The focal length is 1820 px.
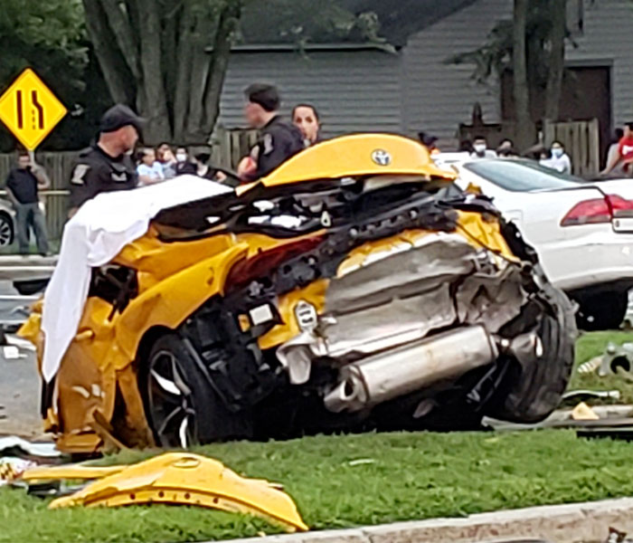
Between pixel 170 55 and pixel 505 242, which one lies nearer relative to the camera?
pixel 505 242

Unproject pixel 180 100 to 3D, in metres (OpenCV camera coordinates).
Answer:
(-2.89, -3.64, 38.72)

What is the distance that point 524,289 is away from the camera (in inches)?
354

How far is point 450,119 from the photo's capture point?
45094 mm

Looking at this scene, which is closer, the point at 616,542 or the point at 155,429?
the point at 616,542

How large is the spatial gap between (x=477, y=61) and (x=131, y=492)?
37.0 meters

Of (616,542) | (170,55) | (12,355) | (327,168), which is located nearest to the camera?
(616,542)

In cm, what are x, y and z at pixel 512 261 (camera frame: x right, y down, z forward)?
(96, -5, 888)

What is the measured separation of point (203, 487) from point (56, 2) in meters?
38.8

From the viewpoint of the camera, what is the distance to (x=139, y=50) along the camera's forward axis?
38.5 meters

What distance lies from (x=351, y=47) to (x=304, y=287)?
3592 centimetres

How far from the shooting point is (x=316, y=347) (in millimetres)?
8398

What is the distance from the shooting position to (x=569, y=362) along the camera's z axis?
30.2 feet

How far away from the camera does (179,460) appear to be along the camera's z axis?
283 inches

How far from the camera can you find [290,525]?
6742 millimetres

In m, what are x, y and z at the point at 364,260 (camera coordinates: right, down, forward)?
(0.23, -0.05, 8.52)

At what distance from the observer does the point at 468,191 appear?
9.32 metres

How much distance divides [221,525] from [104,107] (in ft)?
137

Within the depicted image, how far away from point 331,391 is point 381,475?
0.82 m

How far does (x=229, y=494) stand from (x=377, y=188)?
216cm

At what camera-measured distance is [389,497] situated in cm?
720

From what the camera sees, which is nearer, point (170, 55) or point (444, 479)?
point (444, 479)

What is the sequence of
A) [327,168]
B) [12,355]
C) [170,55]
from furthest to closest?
[170,55], [12,355], [327,168]
